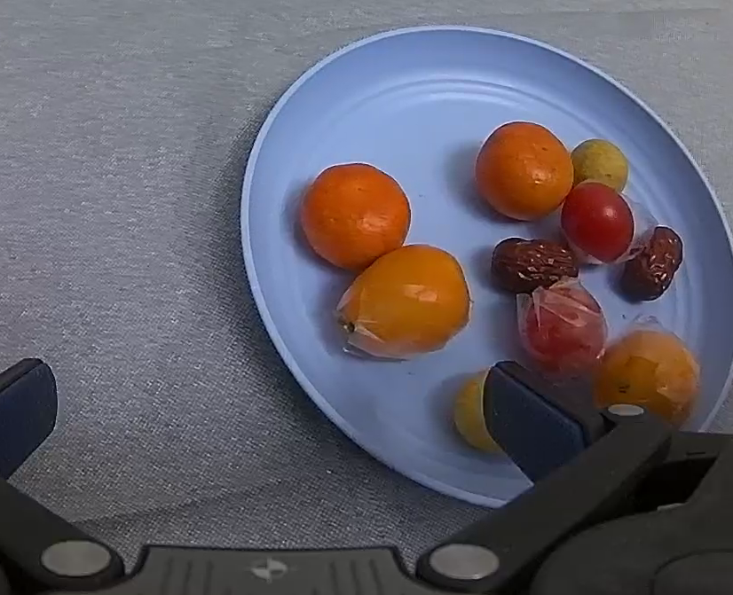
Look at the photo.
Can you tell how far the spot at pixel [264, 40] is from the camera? 27.9 cm
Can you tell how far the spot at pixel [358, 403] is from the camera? 21.1 cm
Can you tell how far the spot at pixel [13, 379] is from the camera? 11.7 cm
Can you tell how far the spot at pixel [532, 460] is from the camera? 12.2 cm
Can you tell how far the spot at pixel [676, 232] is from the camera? 25.0 cm
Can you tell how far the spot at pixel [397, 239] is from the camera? 22.2 cm
